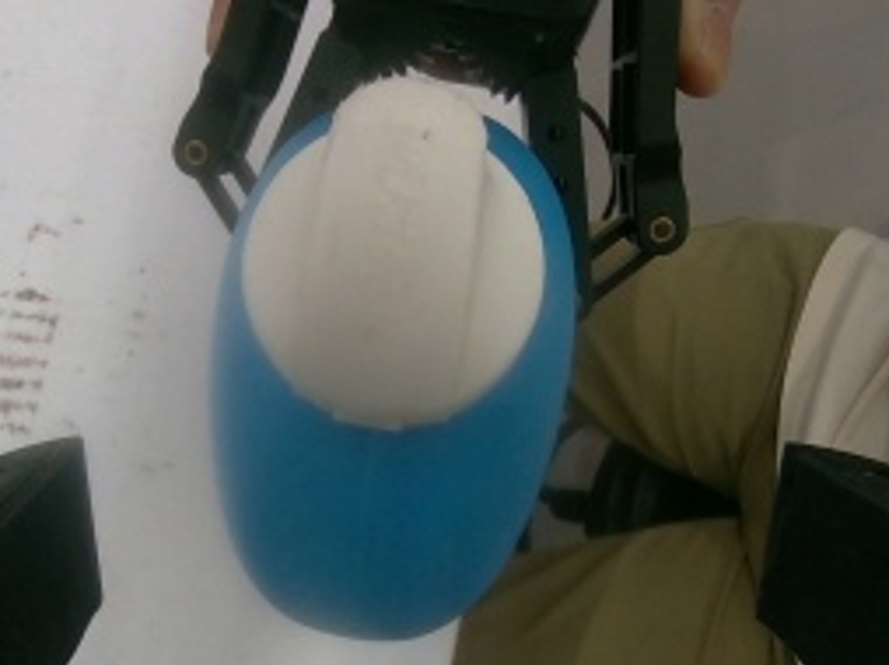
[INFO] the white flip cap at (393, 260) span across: 1.3 inches
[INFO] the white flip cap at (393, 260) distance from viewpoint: 3.0 inches
